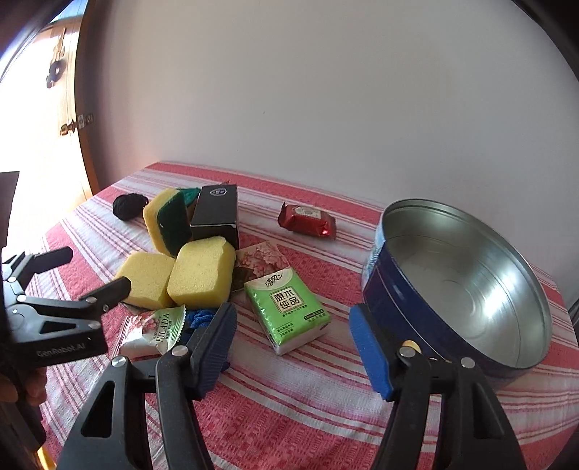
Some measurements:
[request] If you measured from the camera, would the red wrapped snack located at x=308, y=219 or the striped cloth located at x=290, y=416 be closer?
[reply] the striped cloth
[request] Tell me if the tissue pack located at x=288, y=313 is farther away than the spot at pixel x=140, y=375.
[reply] yes
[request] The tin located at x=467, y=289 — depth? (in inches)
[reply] 8.6 inches
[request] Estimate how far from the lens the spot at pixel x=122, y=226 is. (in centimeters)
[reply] 24.9 centimeters
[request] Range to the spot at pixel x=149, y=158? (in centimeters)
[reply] 48.3 centimeters
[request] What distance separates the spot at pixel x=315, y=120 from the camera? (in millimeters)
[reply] 327 millimeters
